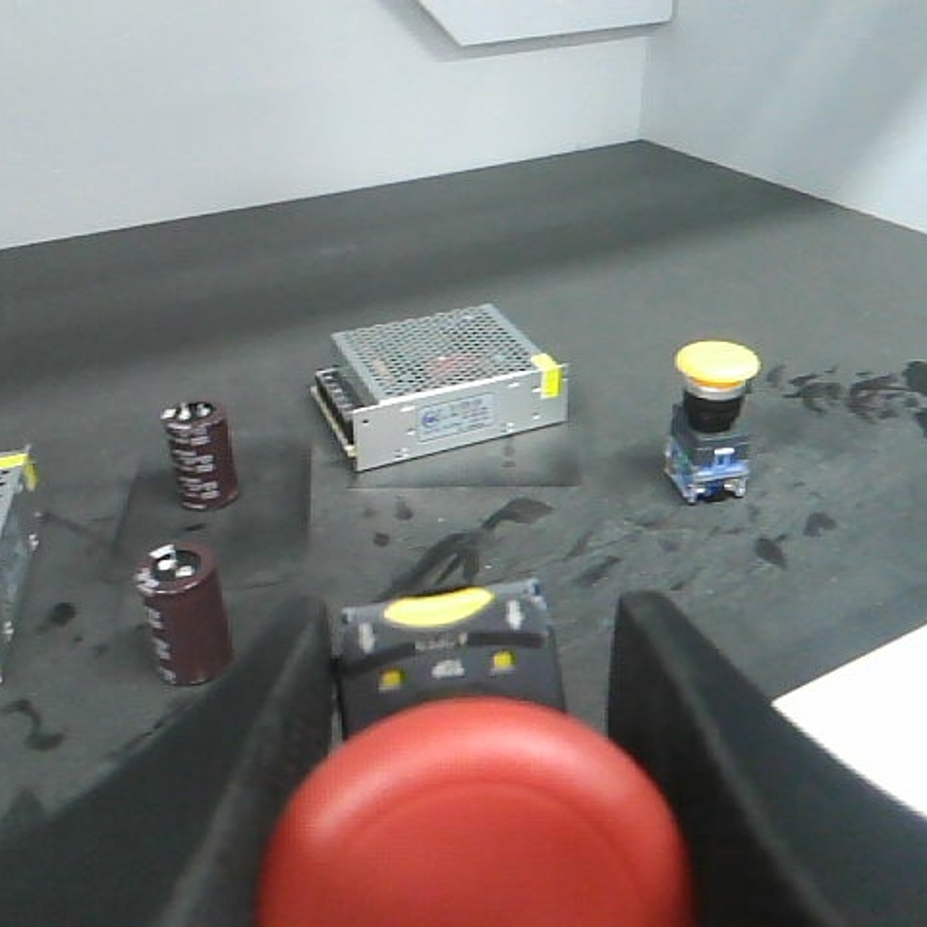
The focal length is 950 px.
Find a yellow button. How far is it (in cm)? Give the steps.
Location: (721, 365)
Edge pixels: (676, 364), (759, 364)
Size in the image = 759 - 676 = 83 px
Physical size ~ 4.0 cm
Distance = focal length * physical size / size in the image = 950 * 4.0 / 83 = 45.8 cm
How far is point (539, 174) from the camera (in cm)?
101.6
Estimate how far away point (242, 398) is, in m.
0.60
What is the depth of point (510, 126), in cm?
104.5
